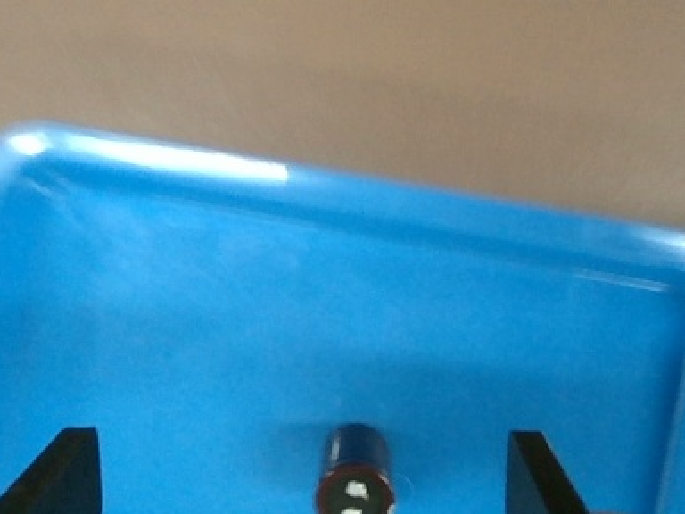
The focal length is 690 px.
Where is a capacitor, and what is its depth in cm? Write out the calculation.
Position in the image: (354, 502)
Edges: (318, 482), (389, 482)
Apparent size = 389 − 318 = 71 px
Physical size ≈ 2.6 cm
Distance from the camera = focal length × physical size / apparent size = 690 × 2.6 / 71 = 25.3 cm
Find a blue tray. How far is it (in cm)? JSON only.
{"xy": [211, 307], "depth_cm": 30.0}
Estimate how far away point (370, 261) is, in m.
0.297
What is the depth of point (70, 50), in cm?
29.7
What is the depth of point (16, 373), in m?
0.301
